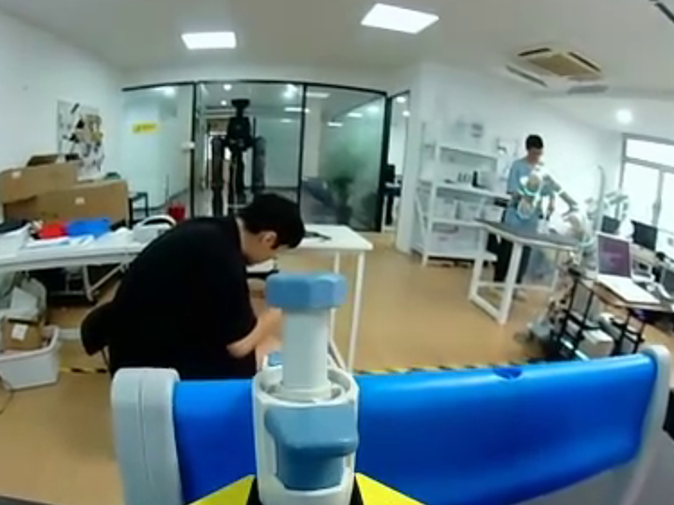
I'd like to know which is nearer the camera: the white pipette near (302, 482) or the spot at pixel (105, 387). The white pipette near (302, 482)
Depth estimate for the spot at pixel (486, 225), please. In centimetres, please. 307.5 centimetres
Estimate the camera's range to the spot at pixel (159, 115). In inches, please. 197.9 inches
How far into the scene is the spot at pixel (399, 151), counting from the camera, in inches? 228.5 inches
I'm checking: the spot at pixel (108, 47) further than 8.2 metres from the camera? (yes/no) No
